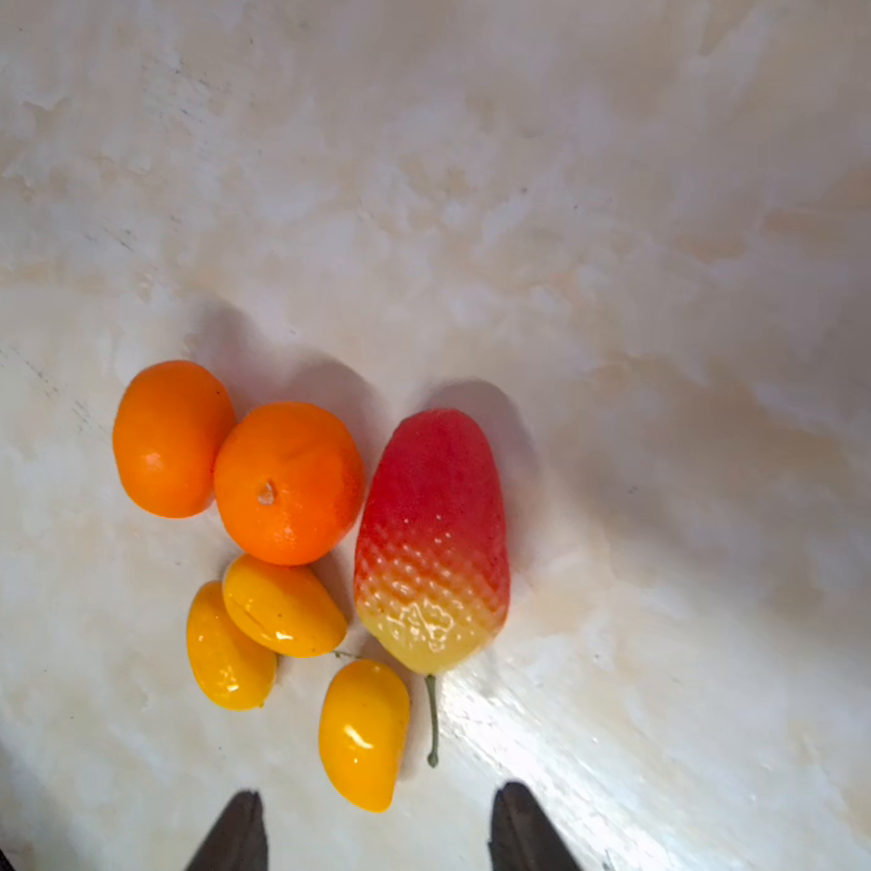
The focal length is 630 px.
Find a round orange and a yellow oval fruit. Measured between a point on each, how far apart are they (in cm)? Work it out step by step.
Round orange: pixel (286, 465), depth ≈ 16.3 cm
Yellow oval fruit: pixel (281, 604), depth ≈ 17.5 cm
Gap across the image ≈ 3.7 cm
Depth gap = 17.5 - 16.3 = 1.2 cm
Distance = sqrt(gap across the image^2 + depth gap^2) = sqrt(3.7^2 + 1.2^2) = 3.9 cm
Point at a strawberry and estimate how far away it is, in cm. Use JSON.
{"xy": [429, 570], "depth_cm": 14.4}
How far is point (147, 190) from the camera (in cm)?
22.1
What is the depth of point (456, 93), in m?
0.168
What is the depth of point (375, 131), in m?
0.180
